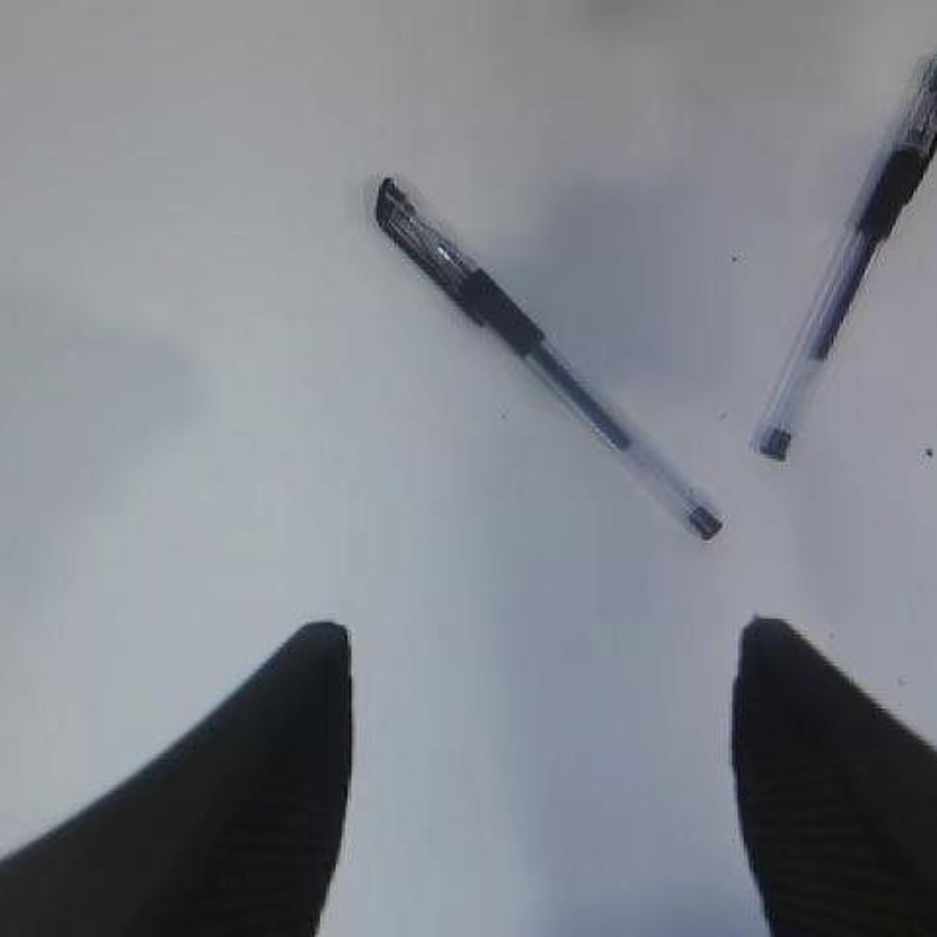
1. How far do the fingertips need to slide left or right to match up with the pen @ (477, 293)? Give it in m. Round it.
0.02 metres left
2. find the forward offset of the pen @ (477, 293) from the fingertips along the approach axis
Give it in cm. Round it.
19 centimetres
